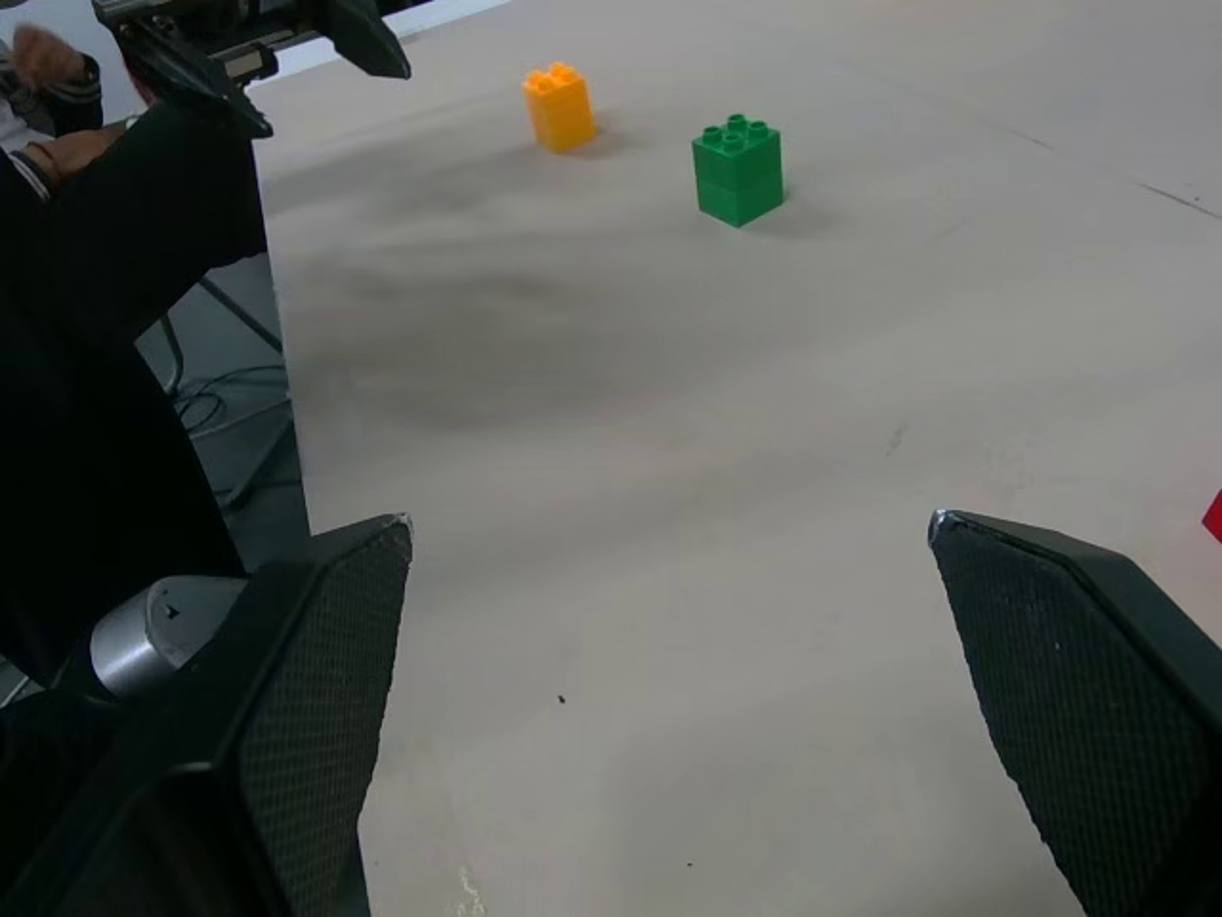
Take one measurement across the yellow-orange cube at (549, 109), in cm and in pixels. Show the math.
Actual size ≈ 3.9 cm
Edges: (527, 115), (588, 99)
Size in pixels = √((588 − 527)² + (115 − 99)²) = 63 px
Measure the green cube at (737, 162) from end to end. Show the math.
Actual size ≈ 5.0 cm
Edges: (733, 115), (743, 224)
Size in pixels = √((743 − 733)² + (224 − 115)²) = 109 px
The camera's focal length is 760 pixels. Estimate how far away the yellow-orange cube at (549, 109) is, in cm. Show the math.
Distance from the camera = focal length × actual size / size in pixels = 760 × 3.9 / 63 = 47.0 cm
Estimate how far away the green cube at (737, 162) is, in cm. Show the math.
Distance from the camera = focal length × actual size / size in pixels = 760 × 5.0 / 109 = 34.9 cm
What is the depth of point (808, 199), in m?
0.362
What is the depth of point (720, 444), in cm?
25.6
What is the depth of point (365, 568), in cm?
8.3
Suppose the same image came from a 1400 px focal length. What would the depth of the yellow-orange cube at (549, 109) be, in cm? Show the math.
Distance from the camera = focal length × actual size / size in pixels = 1400 × 3.9 / 63 = 86.7 cm
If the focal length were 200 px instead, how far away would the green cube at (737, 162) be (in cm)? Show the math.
Distance from the camera = focal length × actual size / size in pixels = 200 × 5.0 / 109 = 9.2 cm
